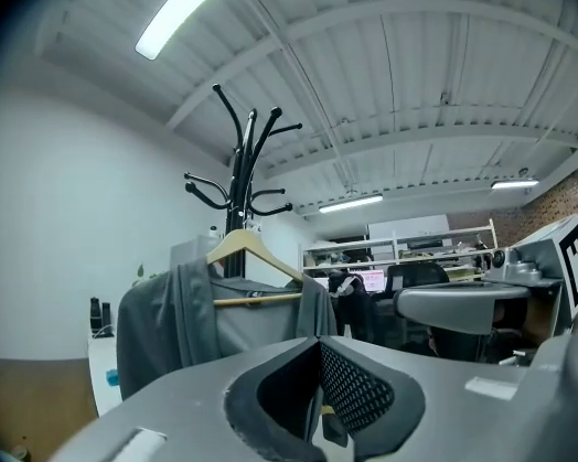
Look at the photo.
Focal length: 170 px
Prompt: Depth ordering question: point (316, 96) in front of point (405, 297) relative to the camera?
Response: No.

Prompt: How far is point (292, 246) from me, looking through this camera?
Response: Maybe 3.26m.

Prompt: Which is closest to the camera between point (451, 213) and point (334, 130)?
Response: Point (334, 130) is in front.

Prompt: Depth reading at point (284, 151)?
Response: It's roughly 2.24m from the lens.

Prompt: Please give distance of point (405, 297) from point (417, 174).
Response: I get 3.27m.

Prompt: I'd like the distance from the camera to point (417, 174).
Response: I'd say 2.35m.

